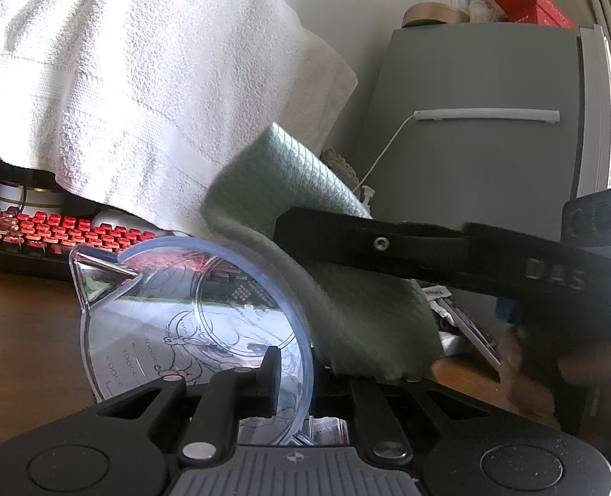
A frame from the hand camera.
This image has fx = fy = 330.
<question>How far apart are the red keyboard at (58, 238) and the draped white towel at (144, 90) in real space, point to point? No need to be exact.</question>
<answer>approximately 20 cm</answer>
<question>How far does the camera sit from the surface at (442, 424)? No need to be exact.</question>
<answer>approximately 6 cm</answer>
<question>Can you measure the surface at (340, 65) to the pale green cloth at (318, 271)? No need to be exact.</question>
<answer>approximately 59 cm</answer>
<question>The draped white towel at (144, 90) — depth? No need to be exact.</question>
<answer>approximately 32 cm</answer>
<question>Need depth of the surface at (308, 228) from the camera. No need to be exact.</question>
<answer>approximately 11 cm</answer>
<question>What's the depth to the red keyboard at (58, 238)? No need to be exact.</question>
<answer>approximately 24 cm</answer>
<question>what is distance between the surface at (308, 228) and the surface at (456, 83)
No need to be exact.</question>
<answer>approximately 63 cm</answer>
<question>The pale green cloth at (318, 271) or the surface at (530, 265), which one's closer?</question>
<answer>the surface at (530, 265)</answer>
